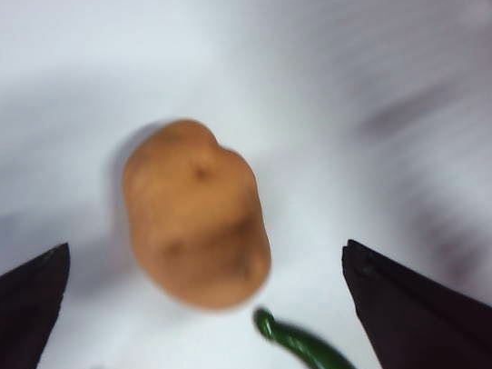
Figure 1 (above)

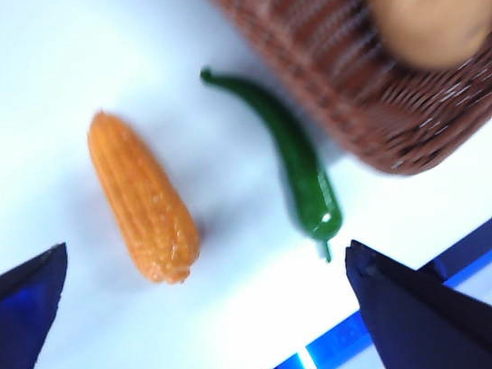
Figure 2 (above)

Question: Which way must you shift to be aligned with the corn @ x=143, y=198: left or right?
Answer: That's left.

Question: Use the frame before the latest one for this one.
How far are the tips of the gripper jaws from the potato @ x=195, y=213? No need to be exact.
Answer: The potato @ x=195, y=213 is 5 centimetres away.

